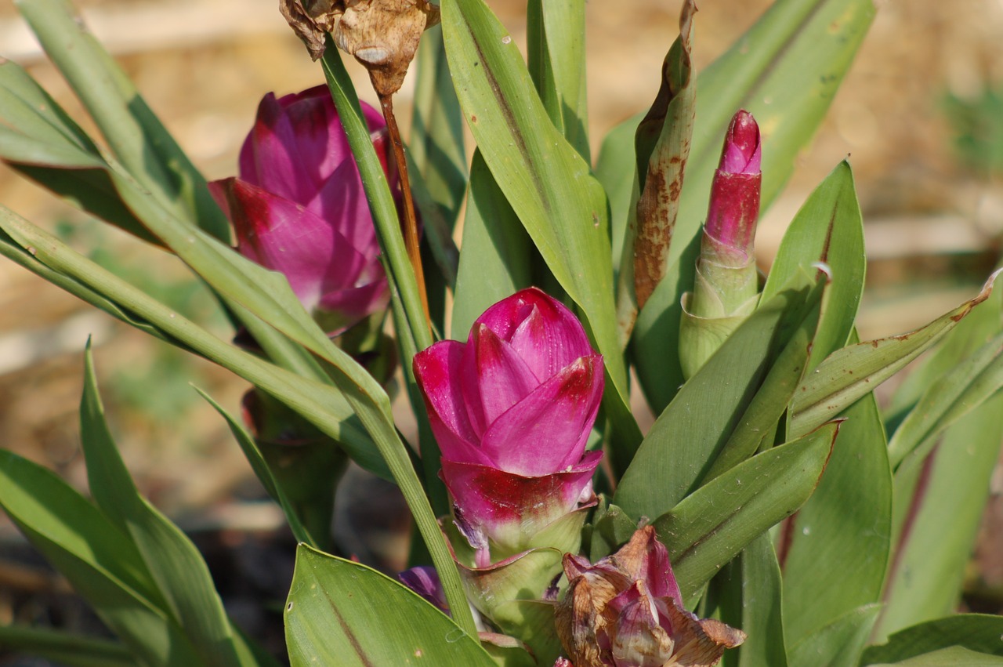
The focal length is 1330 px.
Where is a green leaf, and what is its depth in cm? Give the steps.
Pixel: (841, 531)
Edge pixels: (796, 663), (873, 398)
Size in the image = sqrt((873 - 796)**2 + (663 - 398)**2) = 276 px
Real size ~ 11.1 cm
Depth = focal length * real size / size in the image = 1330 * 11.1 / 276 = 53.5 cm
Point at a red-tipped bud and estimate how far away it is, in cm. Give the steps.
Pixel: (736, 189)
Edge pixels: (728, 262), (744, 110)
Size in the image = sqrt((744 - 728)**2 + (262 - 110)**2) = 153 px
Real size ~ 5.2 cm
Depth = focal length * real size / size in the image = 1330 * 5.2 / 153 = 45.2 cm
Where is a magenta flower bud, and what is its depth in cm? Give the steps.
Pixel: (515, 420)
Edge pixels: (505, 556), (523, 290)
Size in the image = sqrt((523 - 505)**2 + (556 - 290)**2) = 267 px
Real size ~ 8.7 cm
Depth = focal length * real size / size in the image = 1330 * 8.7 / 267 = 43.3 cm
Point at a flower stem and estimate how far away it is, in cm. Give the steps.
Pixel: (407, 201)
Edge pixels: (387, 96), (429, 326)
Size in the image = sqrt((429 - 387)**2 + (326 - 96)**2) = 234 px
Real size ~ 8.4 cm
Depth = focal length * real size / size in the image = 1330 * 8.4 / 234 = 47.7 cm
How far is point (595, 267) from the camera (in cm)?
49.0
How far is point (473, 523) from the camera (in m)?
0.46
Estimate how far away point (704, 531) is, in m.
0.45
